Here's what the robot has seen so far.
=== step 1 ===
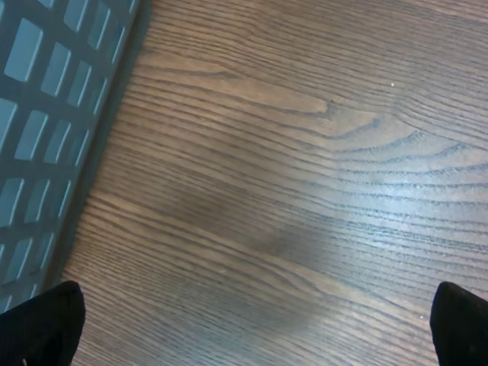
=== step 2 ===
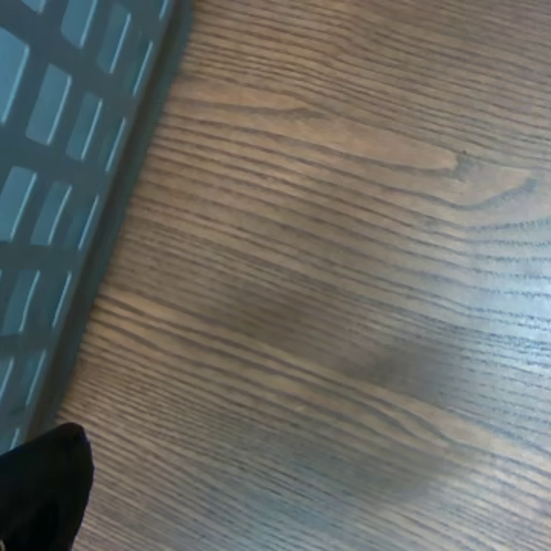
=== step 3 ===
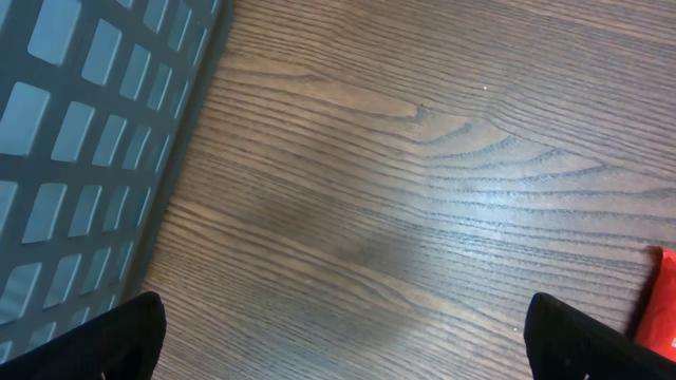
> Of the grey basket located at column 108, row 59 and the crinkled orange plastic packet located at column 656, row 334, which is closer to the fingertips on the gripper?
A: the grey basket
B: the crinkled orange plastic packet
A
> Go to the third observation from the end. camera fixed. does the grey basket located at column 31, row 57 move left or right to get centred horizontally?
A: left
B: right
B
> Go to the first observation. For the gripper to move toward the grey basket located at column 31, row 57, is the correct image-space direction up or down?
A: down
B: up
B
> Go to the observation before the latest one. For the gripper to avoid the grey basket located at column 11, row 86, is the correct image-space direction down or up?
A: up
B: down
B
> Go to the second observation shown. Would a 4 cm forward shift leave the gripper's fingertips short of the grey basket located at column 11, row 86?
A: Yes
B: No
A
